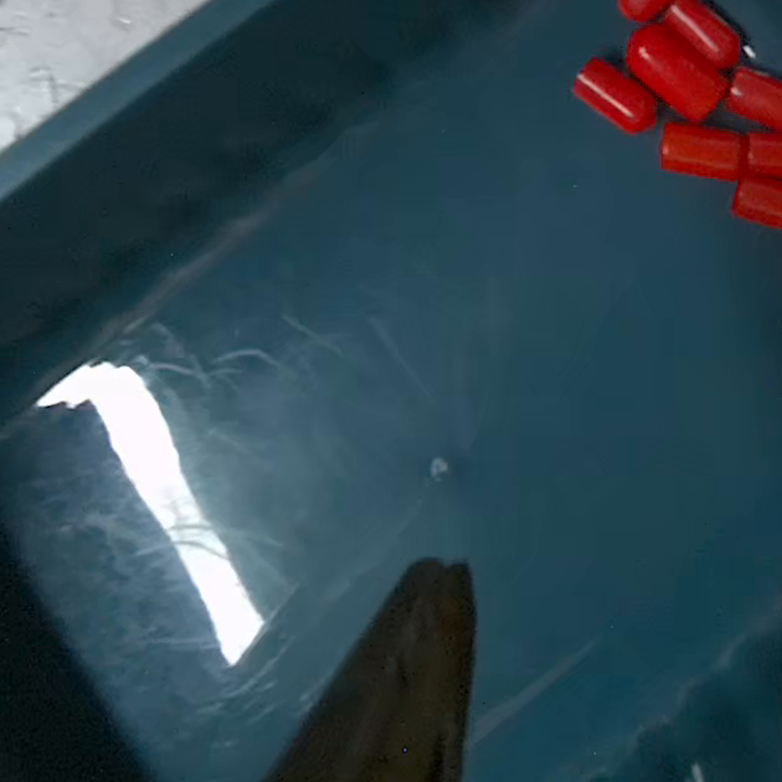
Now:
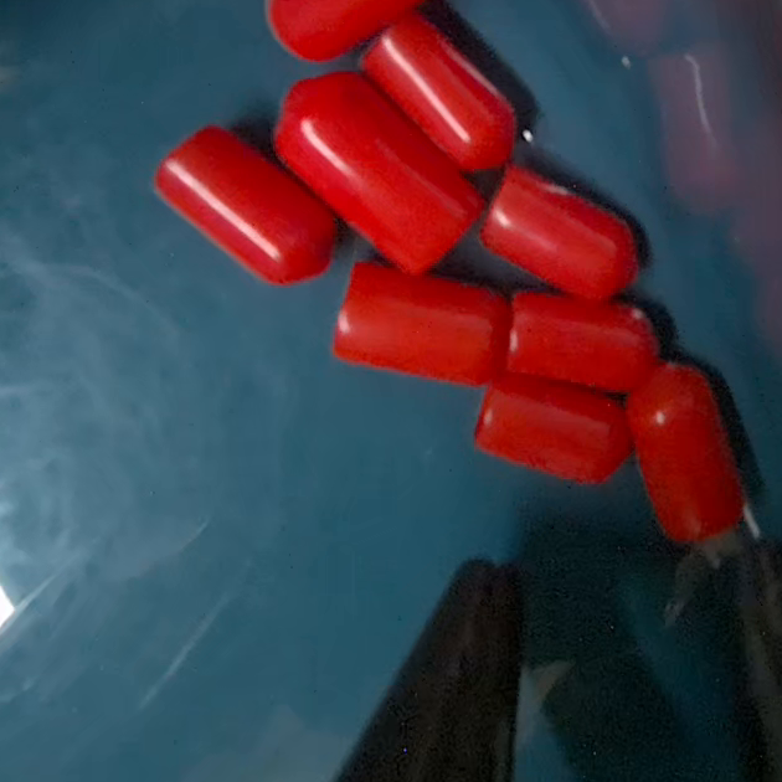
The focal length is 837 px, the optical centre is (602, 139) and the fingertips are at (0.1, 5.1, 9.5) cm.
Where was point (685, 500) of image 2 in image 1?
out of view
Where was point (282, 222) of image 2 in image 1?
[632, 99]
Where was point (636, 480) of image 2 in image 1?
out of view
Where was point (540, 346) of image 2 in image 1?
[764, 156]
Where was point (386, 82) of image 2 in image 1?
[675, 27]
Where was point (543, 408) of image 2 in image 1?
[767, 189]
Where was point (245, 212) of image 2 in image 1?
[614, 96]
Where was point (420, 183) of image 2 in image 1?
[697, 74]
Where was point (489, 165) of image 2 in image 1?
[729, 64]
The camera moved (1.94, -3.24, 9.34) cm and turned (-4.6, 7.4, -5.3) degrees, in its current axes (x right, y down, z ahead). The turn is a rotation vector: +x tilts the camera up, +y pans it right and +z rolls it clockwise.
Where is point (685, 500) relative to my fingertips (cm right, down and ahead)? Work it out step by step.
In image 1: out of view, so can't triangulate
Depth ≈ 9.8 cm
Right of the camera ≈ 1.0 cm
Down from the camera ≈ 4.0 cm
Offset = (right, down, depth) - fingertips = (1.0, 4.0, 9.8) - (0.1, 5.1, 9.5) = (0.9, -1.1, 0.3) cm
Between the fingers? maybe
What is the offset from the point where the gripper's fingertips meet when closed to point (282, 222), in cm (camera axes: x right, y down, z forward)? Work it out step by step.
In image 1: (632, 99)
Lens distortion: small
With the camera's turn undone = (632, 99) rotated by (4.6, -7.4, 5.3) degrees = (530, 29)
Shift in x = 530 - 282 = 248 px
Pixels from centre = 530 - 602 = -72 px
Depth = (focal length · move right - pixels from centre · move ahead) / shift = (837 · 1.94 - (-72) · 9.34) / 248 = (1623.78 - (-672.48)) / 248 = 2296.26 / 248 = 9.3 cm
Right of the camera = (x - centre x) · depth / focal length = (282 - 602) · 9.3 / 837 = -3.6 cm
Down from the camera = (y - centre y) · depth / focal length = (222 - 139) · 9.3 / 837 = 0.9 cm
Offset = (right, down, depth) - fingertips = (-3.6, 0.9, 9.3) - (0.1, 5.1, 9.5) = (-3.7, -4.2, -0.2) cm
Between the fingers? no
